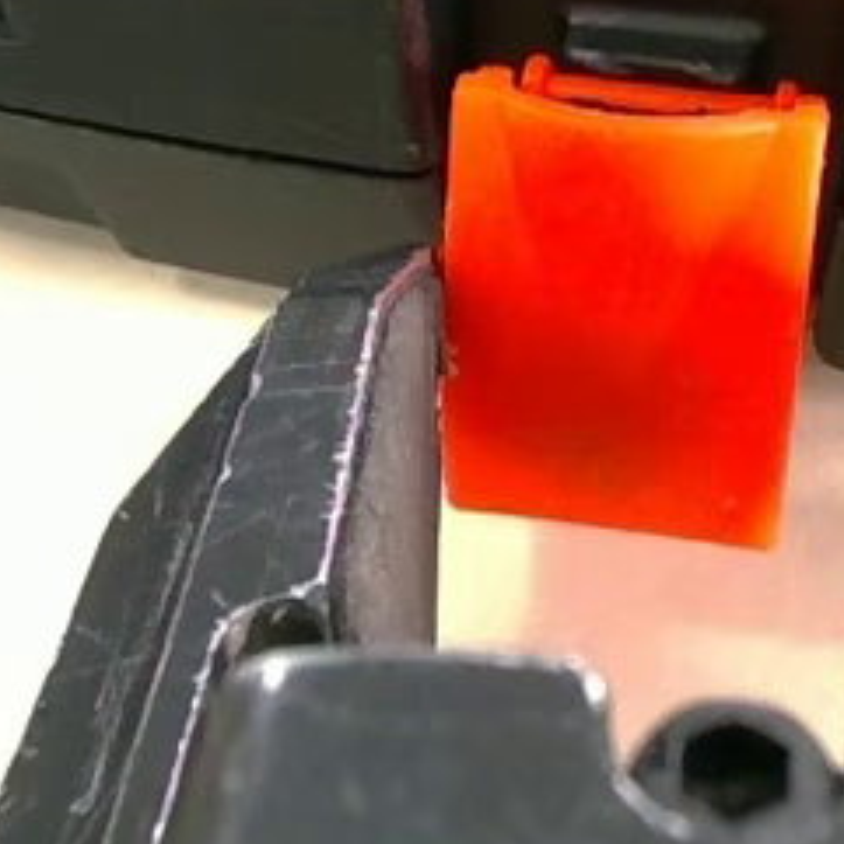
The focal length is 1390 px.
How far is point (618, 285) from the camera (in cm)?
10.9
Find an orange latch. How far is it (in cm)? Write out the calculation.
Location: (625, 218)
Opposite edges: (595, 522), (644, 84)
Apparent size = √((644 - 595)² + (522 - 84)²) = 441 px
Actual size ≈ 3.7 cm
Depth = focal length × actual size / apparent size = 1390 × 3.7 / 441 = 11.7 cm
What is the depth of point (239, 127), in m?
0.123
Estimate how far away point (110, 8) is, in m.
0.118
